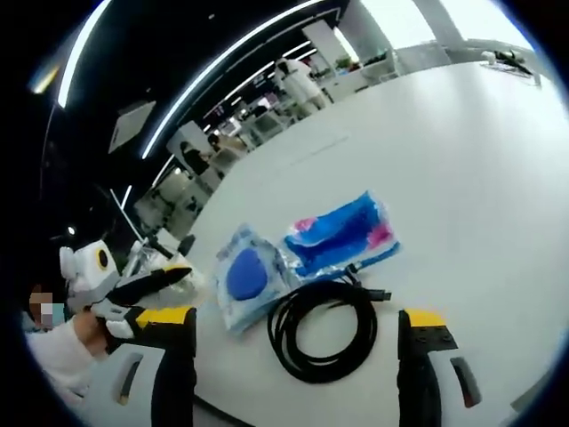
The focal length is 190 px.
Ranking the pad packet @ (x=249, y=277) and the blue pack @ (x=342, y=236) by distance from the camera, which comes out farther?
the pad packet
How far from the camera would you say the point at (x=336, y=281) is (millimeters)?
202 mm
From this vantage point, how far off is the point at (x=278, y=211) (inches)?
15.4 in
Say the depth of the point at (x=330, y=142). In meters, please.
0.489 m
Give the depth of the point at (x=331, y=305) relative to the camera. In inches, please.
7.3 in
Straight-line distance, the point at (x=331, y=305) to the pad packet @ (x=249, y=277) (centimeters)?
14.4 cm
